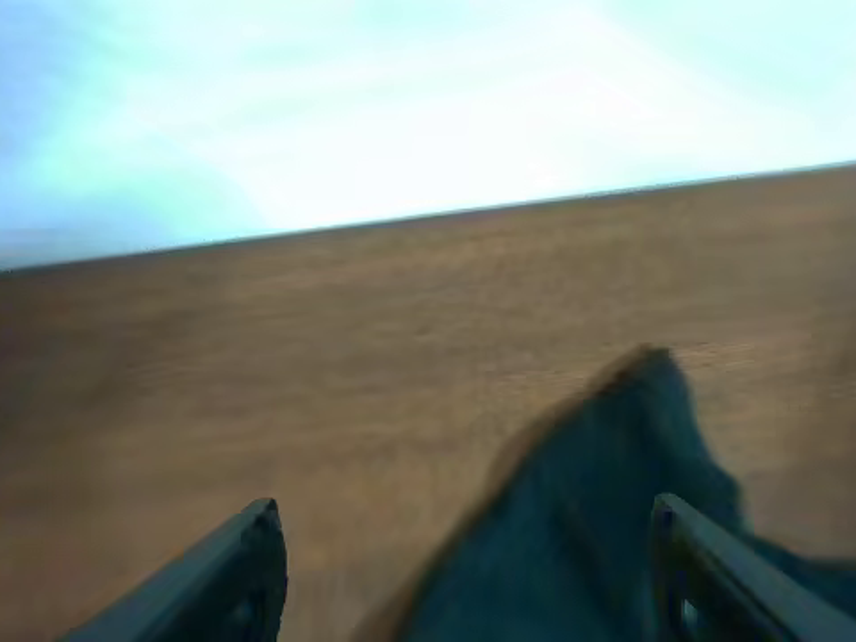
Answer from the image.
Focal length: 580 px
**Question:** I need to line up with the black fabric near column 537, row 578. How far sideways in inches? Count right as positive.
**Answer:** 1.0

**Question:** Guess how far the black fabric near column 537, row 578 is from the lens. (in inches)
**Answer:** 8.9

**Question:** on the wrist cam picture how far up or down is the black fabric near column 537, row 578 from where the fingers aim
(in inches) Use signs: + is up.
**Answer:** -4.7

